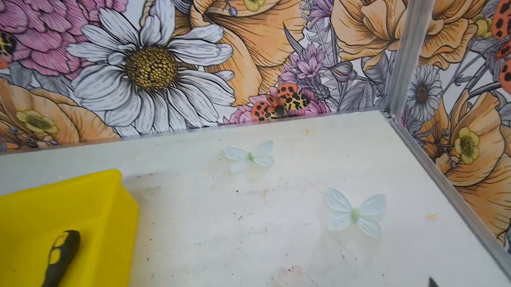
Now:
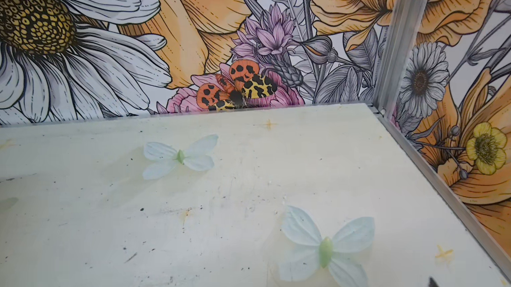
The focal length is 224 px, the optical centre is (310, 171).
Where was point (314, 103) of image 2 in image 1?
[338, 111]
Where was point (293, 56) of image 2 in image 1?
[323, 78]
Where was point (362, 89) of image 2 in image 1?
[376, 98]
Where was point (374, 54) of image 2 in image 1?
[385, 72]
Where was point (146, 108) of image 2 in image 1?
[216, 121]
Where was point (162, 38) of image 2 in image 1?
[231, 73]
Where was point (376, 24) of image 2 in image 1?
[387, 50]
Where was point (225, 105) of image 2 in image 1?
[271, 116]
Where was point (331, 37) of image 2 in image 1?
[352, 62]
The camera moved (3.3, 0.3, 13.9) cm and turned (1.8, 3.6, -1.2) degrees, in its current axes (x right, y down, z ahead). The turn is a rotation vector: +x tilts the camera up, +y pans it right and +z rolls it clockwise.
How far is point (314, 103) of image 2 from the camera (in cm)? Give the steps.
Match in image 1: (338, 111)
Lens distortion: small
Without the rotation = (338, 111) rotated by (-1.8, -3.6, 1.2) degrees = (325, 119)
Disparity in y = 119 - 103 = 16 px
Pixels from centre = 119 - 171 = -52 px
Depth = (focal length · move down - pixels from centre · move ahead) / disparity = (224 · 0.3 - (-52) · 13.9) / 16 = (67.2 - (-722.8)) / 16 = 790 / 16 = 49.4 cm
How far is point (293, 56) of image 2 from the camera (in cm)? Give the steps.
Match in image 1: (323, 78)
Lens distortion: small, but non-square pixels can throw off triangulation
Depth by eye ≈ 41.7 cm
